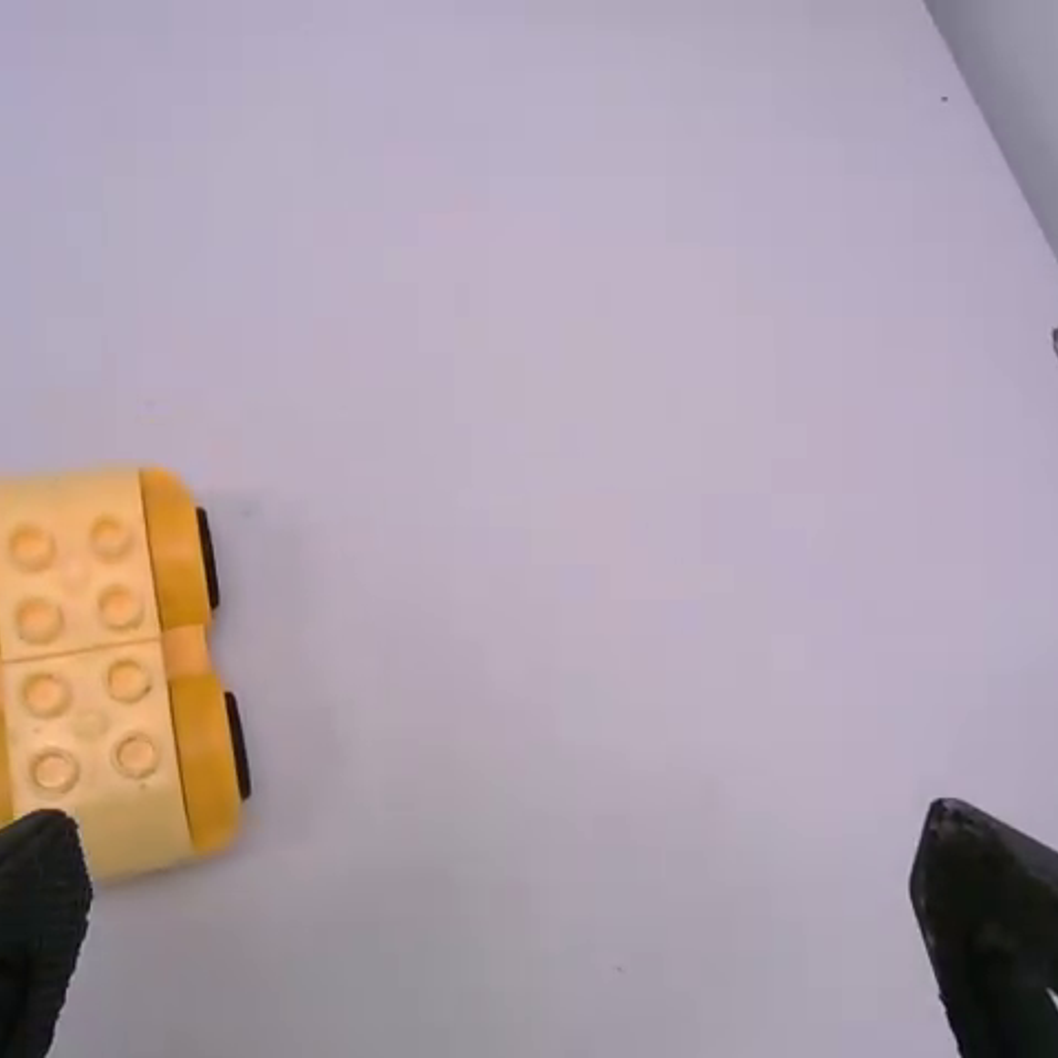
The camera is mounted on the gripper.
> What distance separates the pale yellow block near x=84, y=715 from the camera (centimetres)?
18 centimetres
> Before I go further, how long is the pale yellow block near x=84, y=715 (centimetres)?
5 centimetres
